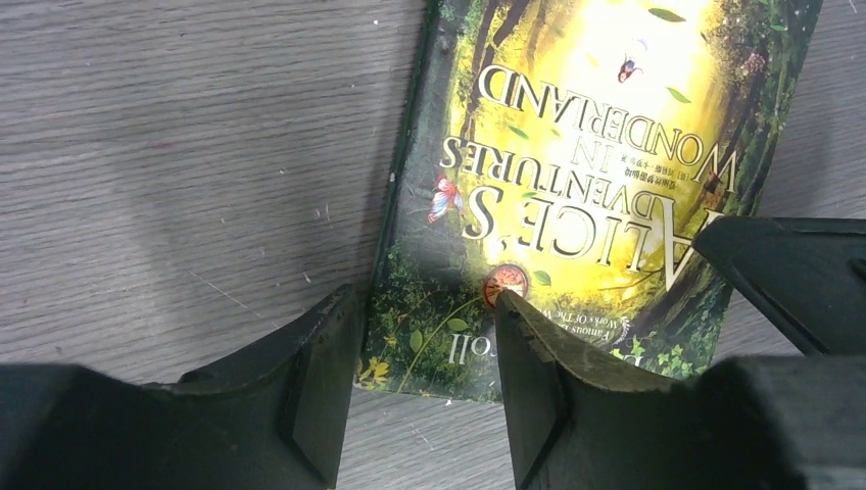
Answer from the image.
- tool tip to the book at pixel 596,112: 8.9 centimetres
